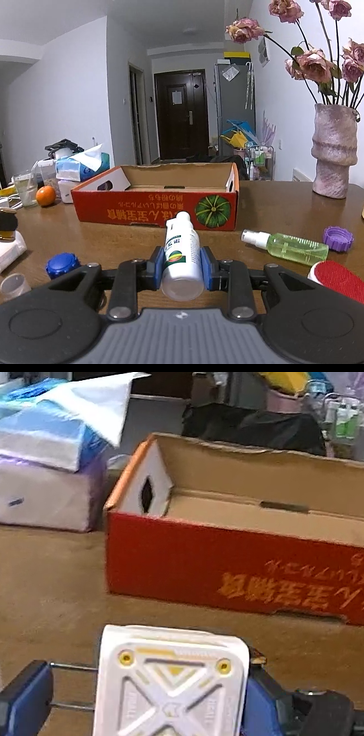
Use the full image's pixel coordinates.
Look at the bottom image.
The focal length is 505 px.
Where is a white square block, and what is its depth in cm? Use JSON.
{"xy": [170, 698], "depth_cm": 12.5}
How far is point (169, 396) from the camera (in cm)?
460.9
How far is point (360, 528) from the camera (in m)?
0.53
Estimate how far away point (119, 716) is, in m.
0.13
